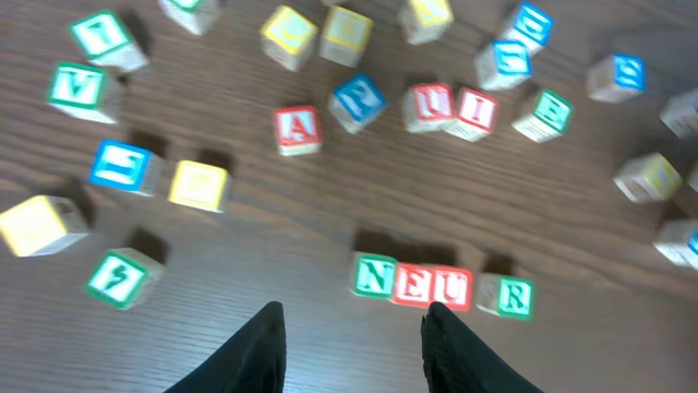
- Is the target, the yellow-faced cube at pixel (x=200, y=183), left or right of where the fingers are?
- left
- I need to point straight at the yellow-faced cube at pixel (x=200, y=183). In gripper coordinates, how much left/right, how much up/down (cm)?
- Shift 10.5 centimetres left and 2.7 centimetres down.
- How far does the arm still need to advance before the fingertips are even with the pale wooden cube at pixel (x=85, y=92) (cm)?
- 17.3 centimetres forward.
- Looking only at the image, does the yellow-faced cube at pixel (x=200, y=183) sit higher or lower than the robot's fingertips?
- The yellow-faced cube at pixel (x=200, y=183) is higher in the image.
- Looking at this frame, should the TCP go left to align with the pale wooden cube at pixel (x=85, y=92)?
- Yes
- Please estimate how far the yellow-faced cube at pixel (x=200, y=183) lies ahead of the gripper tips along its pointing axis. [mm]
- Something like 153 millimetres.
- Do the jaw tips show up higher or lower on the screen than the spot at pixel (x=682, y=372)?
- The jaw tips are higher in the image.
